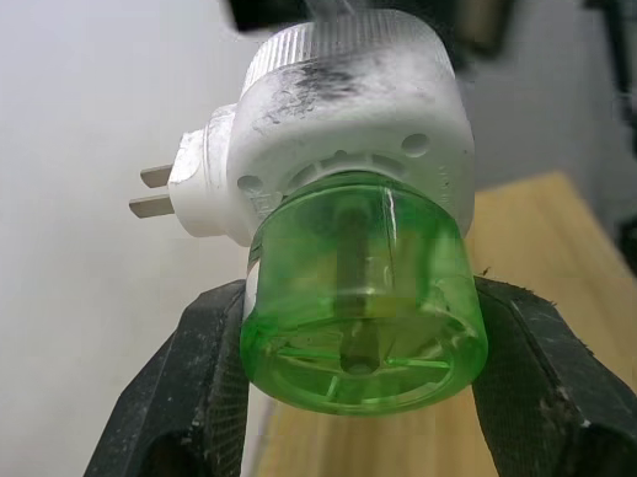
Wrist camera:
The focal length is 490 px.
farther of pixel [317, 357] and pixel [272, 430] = Pixel [272, 430].
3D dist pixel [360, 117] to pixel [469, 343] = 0.040 m.
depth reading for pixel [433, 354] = 0.074 m.
